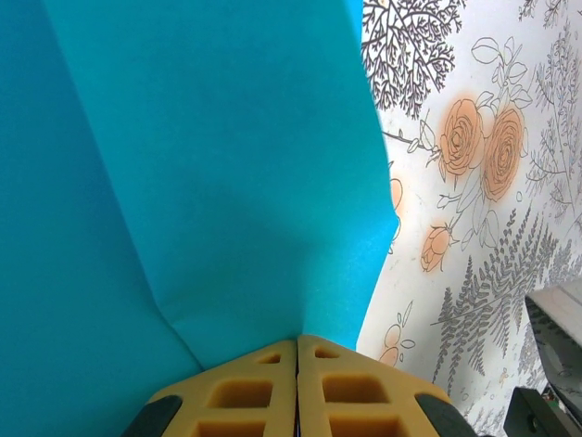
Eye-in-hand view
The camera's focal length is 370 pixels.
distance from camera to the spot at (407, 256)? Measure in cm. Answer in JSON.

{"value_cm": 12.2}

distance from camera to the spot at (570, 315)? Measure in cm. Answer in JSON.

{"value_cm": 10.4}

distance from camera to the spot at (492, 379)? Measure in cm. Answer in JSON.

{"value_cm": 22.1}

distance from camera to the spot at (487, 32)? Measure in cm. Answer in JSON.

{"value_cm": 12.3}

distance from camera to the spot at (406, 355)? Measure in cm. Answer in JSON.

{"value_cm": 13.8}

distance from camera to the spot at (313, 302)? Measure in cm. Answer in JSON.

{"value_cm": 9.2}

